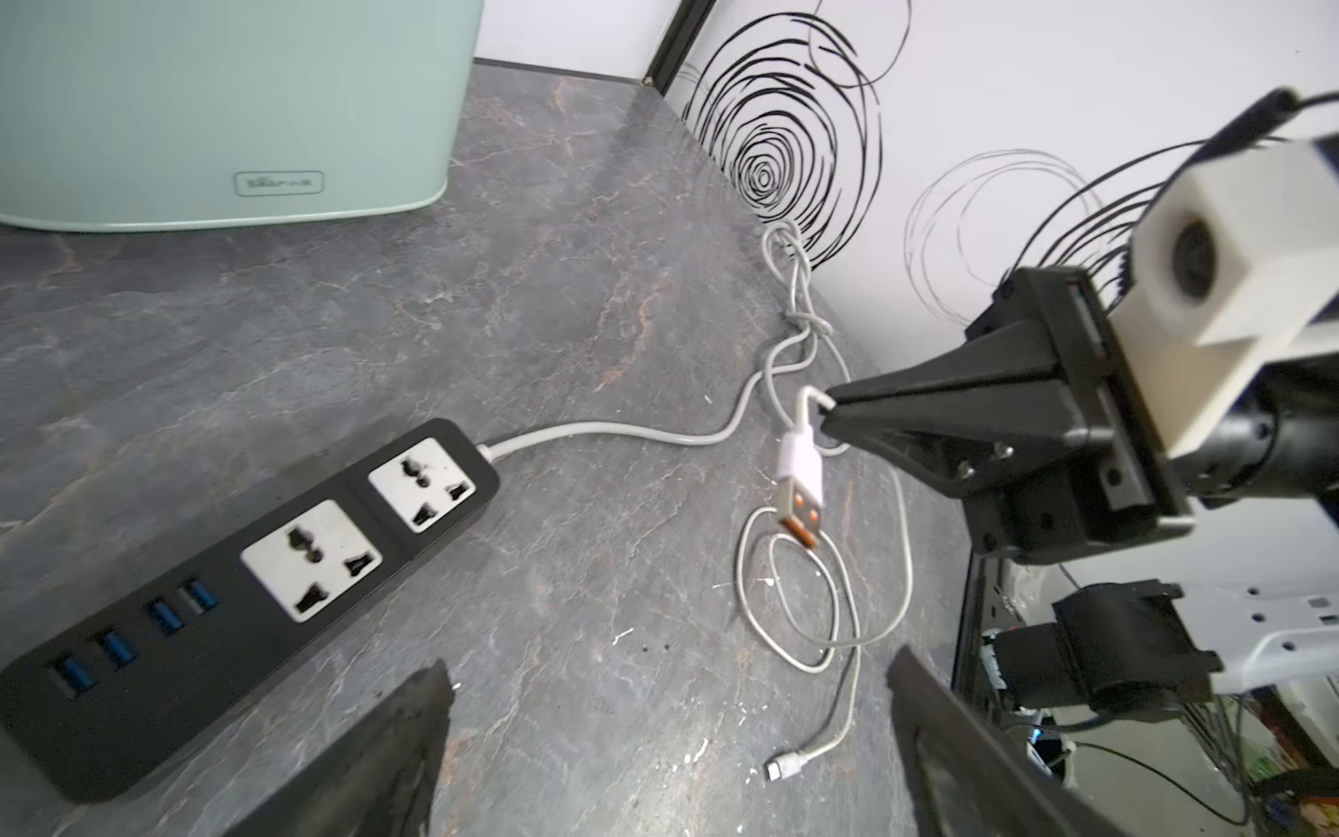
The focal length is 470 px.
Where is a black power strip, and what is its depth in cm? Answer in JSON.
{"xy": [118, 695], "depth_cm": 14.2}
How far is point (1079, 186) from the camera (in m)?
0.51
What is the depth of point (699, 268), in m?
0.51
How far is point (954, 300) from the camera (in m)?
0.62
